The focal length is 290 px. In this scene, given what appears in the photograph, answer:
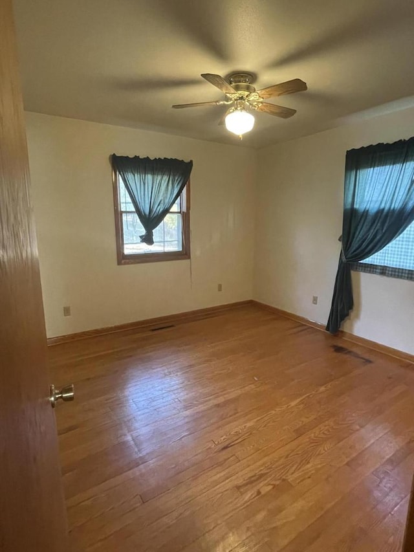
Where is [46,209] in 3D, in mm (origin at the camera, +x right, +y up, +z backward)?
(-1721, 713, -3125)

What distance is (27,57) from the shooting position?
1.92 meters

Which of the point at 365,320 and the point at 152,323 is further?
the point at 152,323

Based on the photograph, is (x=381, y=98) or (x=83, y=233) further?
(x=83, y=233)

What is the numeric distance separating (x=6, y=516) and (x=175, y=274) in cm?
364

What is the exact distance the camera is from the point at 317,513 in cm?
143

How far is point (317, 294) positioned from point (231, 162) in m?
2.24

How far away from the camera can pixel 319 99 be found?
2580 millimetres

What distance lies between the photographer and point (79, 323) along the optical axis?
3.48m

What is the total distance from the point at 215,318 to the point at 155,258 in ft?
3.93

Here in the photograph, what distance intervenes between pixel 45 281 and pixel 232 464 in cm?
267

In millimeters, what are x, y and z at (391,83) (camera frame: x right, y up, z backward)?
(1422, 1490, -2256)

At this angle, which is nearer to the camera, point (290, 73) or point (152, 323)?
point (290, 73)

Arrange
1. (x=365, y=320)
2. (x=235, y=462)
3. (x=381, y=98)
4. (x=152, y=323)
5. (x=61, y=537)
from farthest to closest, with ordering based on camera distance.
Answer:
(x=152, y=323) > (x=365, y=320) > (x=381, y=98) > (x=235, y=462) > (x=61, y=537)

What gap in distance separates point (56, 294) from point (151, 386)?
165 centimetres

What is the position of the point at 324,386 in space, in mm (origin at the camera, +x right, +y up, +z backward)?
(1009, -945, -2510)

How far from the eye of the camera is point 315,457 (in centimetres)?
176

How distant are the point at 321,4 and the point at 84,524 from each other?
9.11 ft

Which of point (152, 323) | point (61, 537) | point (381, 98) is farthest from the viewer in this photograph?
point (152, 323)

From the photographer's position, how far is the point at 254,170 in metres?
4.50

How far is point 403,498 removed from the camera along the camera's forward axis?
1510mm

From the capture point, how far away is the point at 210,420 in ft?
6.79

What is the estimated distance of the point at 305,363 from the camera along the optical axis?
290 cm
